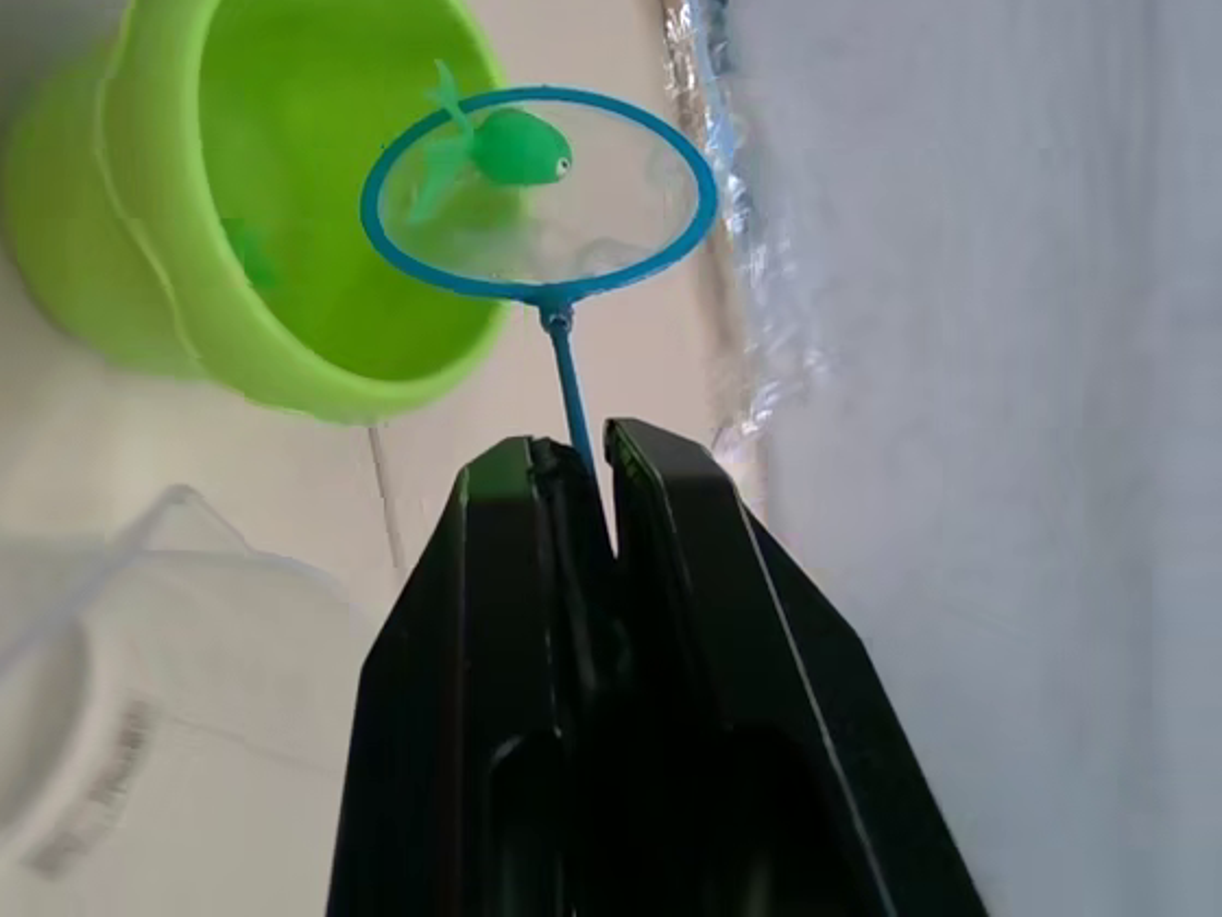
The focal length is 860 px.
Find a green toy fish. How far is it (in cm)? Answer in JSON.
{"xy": [511, 147], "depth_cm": 19.3}
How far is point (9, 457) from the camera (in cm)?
22.9
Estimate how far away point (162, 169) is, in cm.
16.6
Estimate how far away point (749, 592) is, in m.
0.063
